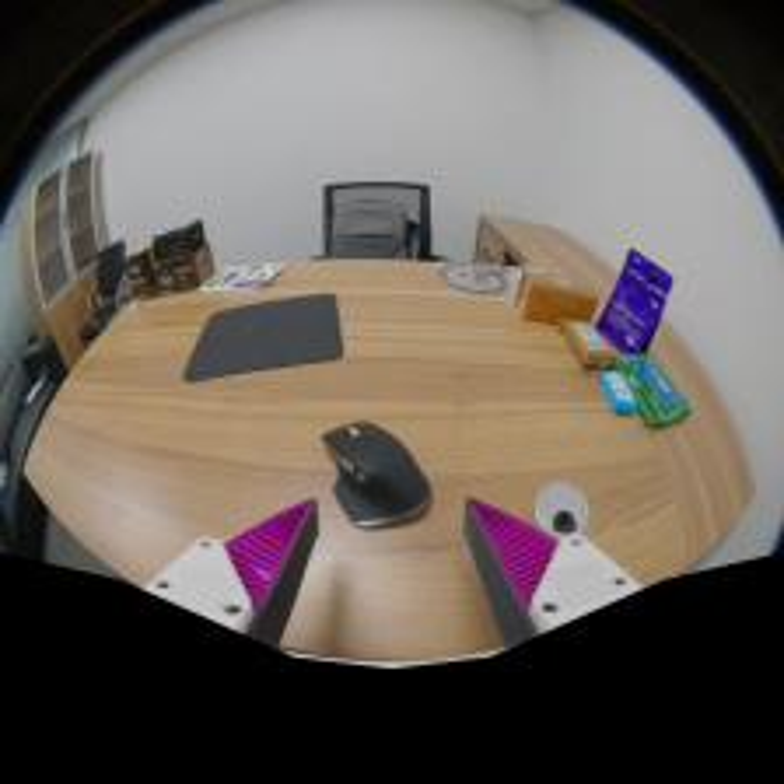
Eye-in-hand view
Edge to edge, the mouse near 379,484 spans 8 centimeters.
Comparing the mouse near 379,484 and the box near 544,299, the smaller distance from the camera belongs to the mouse.
